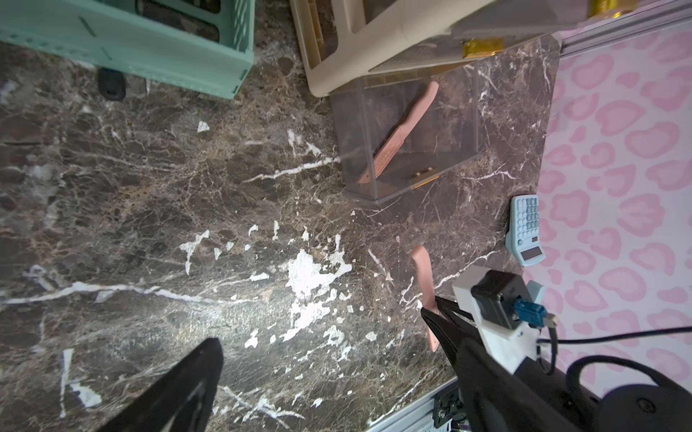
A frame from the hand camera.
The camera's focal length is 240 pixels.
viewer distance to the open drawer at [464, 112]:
41cm
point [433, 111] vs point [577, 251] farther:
Point [577, 251]
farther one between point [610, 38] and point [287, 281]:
Point [610, 38]
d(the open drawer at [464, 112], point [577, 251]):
52cm
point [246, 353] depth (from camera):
27cm
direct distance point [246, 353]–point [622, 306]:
82cm
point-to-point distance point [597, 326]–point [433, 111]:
68cm
